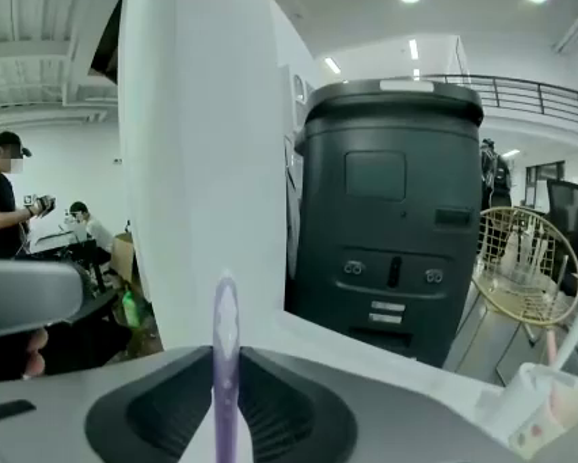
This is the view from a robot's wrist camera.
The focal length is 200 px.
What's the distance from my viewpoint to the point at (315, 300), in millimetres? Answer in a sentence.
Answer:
The distance between the lens and the point at (315, 300) is 652mm.
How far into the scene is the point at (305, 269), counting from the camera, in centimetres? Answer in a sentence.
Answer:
The point at (305, 269) sits 66.6cm from the camera.
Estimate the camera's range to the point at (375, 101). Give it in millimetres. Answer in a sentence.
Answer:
From the lens, the point at (375, 101) is about 472mm away.
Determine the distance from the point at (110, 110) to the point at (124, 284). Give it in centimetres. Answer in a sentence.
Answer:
The vector from the point at (110, 110) to the point at (124, 284) has a length of 315.8cm.
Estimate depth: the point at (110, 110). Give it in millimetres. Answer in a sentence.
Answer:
In camera coordinates, the point at (110, 110) has a depth of 2298mm.
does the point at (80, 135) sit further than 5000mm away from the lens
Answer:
nope
